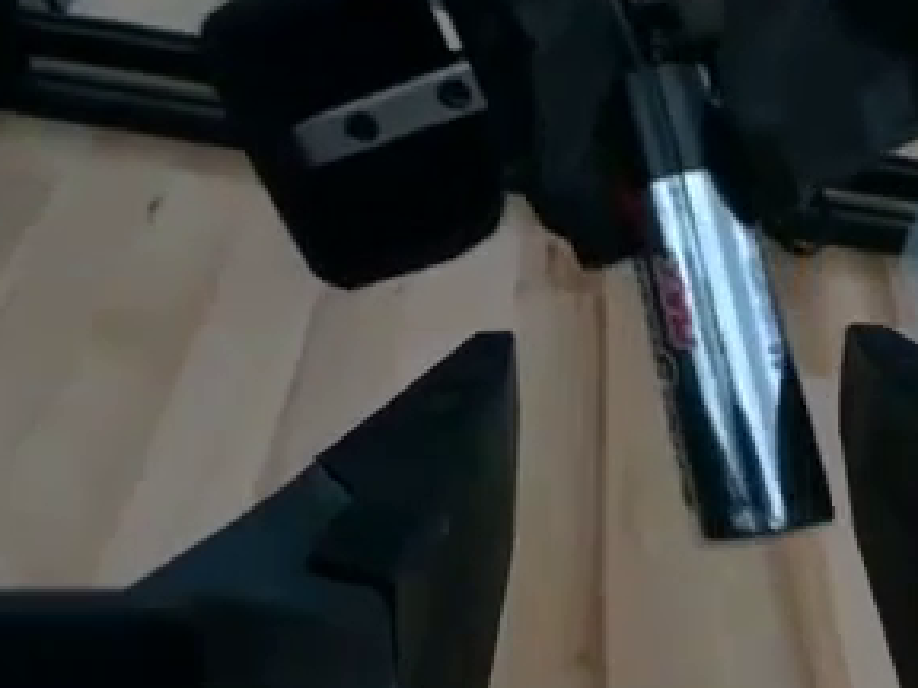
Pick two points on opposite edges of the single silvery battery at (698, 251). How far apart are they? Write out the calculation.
Physical size ≈ 5.0 cm
Endpoints: (652, 65), (769, 534)
Size in the image = √((769 − 652)² + (534 − 65)²) = 483 px
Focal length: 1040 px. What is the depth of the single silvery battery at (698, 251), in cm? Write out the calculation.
Distance from the camera = focal length × physical size ÷ size in the image = 1040 × 5.0 ÷ 483 = 10.8 cm
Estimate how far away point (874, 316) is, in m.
0.544
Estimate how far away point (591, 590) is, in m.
0.395
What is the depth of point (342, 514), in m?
0.067
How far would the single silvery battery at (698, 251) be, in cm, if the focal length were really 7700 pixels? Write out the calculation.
Distance from the camera = focal length × physical size ÷ size in the image = 7700 × 5.0 ÷ 483 = 79.7 cm
